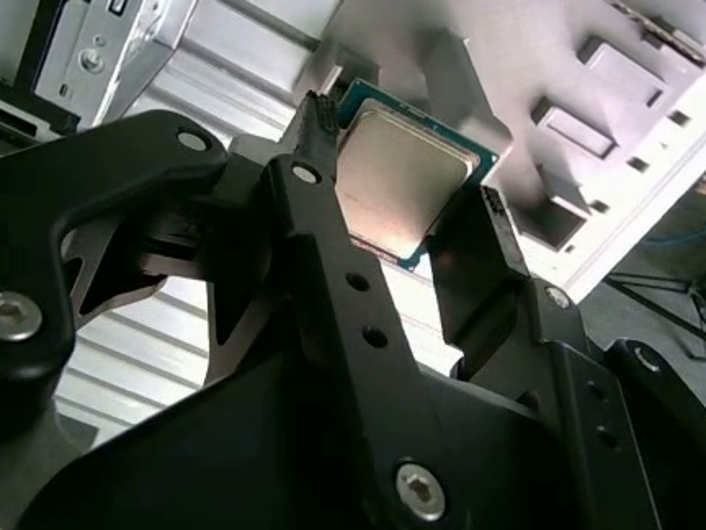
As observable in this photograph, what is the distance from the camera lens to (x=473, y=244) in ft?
0.468

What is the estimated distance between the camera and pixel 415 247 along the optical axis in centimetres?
15.9

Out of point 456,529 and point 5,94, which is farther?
point 5,94

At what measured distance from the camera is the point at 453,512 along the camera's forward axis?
0.214 ft

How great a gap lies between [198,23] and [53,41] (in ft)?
0.577

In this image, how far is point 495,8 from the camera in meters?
0.380

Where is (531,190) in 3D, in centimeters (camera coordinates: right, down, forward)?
(12.6, -5.3, 45.4)

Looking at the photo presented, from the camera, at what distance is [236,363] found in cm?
10.3

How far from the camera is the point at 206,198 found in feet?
0.340

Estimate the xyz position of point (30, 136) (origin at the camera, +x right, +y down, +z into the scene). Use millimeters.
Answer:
(-131, -52, 257)

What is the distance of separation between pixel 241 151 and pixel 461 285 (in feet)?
0.185

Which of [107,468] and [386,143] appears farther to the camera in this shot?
[386,143]

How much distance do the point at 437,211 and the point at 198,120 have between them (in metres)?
0.317

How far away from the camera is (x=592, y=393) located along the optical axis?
95mm

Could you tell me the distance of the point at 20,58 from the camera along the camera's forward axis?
0.811 ft

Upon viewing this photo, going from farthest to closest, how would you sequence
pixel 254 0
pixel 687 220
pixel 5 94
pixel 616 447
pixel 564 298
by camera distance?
pixel 687 220 → pixel 254 0 → pixel 5 94 → pixel 564 298 → pixel 616 447

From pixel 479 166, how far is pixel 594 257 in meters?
0.381

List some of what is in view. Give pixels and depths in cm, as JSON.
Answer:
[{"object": "cpu", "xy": [399, 179], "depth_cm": 15.0}]
